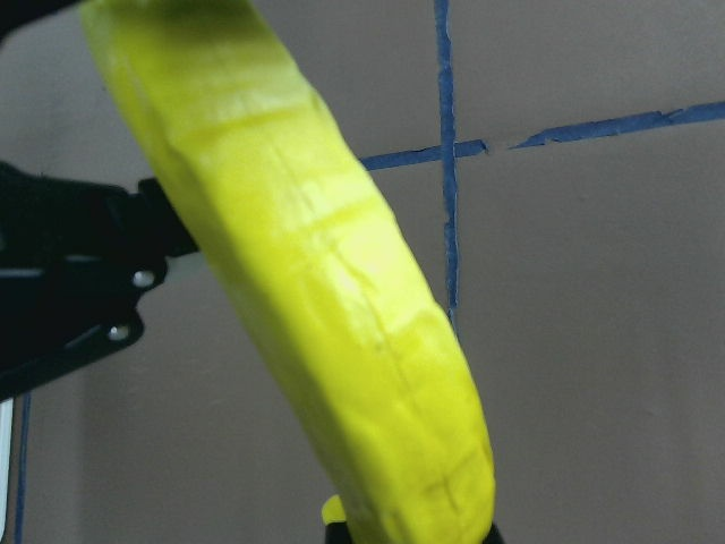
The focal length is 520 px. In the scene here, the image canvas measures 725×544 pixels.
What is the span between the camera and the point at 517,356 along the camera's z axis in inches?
12.47

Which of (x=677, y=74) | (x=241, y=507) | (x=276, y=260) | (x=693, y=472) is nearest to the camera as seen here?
(x=276, y=260)

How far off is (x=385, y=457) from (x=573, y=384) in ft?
0.75

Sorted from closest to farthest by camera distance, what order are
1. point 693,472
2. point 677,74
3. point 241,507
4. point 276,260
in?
point 276,260 < point 693,472 < point 677,74 < point 241,507

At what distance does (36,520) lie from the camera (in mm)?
458

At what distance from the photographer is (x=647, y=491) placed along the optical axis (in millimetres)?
283

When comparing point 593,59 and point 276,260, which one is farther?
point 593,59

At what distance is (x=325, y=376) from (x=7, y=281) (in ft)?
0.31

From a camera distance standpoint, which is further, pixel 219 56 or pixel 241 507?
pixel 241 507

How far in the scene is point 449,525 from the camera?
0.11 meters

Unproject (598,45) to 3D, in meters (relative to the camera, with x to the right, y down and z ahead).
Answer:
(0.143, -0.137, 0.318)

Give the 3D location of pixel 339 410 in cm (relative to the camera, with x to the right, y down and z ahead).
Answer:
(-0.5, 2.9, 10.8)

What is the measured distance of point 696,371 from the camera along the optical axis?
0.920ft

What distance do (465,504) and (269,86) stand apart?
0.10 m

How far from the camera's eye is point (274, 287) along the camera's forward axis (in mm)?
108

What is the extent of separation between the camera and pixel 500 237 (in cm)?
32.8

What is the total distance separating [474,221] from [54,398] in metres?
0.40

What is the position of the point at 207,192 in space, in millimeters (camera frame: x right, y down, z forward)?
(-32, -16, 107)

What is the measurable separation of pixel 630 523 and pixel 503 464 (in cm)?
7.1

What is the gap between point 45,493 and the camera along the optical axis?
1.501 ft

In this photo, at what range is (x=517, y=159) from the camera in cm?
33.0

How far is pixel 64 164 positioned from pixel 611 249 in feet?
1.57

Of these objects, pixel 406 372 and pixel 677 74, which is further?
pixel 677 74
